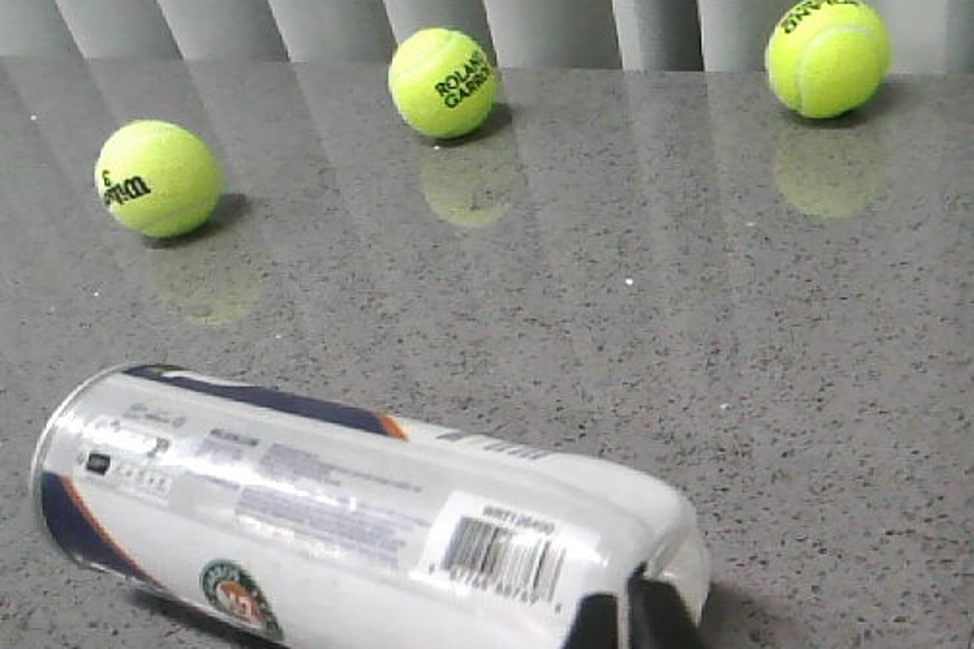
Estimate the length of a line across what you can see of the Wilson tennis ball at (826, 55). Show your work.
Real span ~ 6.5 cm
Opposite edges: (774, 29), (879, 82)
Apparent span = sqrt((879 - 774)**2 + (82 - 29)**2) = 118 px
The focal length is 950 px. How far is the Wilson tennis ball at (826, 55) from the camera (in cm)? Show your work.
Depth = focal length * real span / apparent span = 950 * 6.5 / 118 = 52.3 cm
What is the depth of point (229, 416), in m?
0.29
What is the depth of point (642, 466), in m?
0.35
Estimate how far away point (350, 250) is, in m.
0.52
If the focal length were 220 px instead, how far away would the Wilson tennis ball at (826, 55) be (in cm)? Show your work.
Depth = focal length * real span / apparent span = 220 * 6.5 / 118 = 12.1 cm
